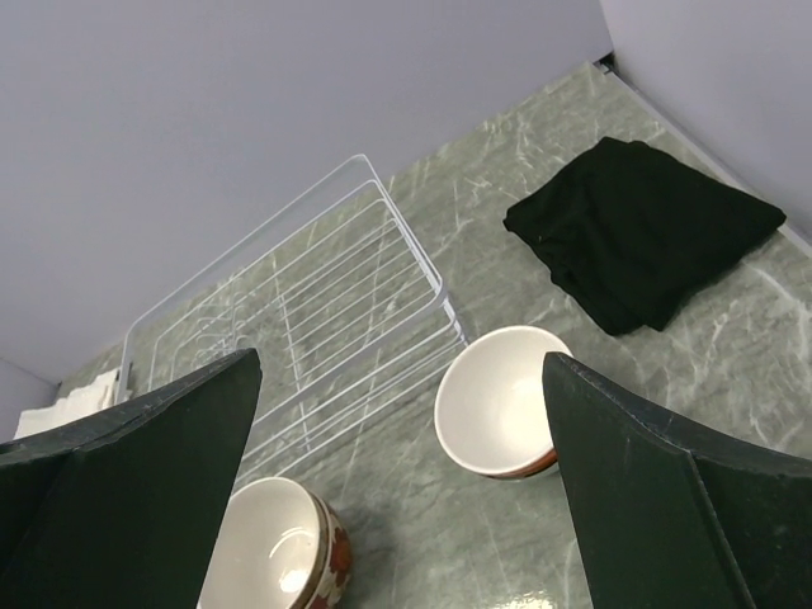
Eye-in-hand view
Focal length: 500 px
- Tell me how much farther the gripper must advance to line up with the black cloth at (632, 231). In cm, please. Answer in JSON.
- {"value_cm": 25.7}
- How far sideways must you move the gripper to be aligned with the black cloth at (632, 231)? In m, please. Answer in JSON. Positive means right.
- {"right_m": 0.199}
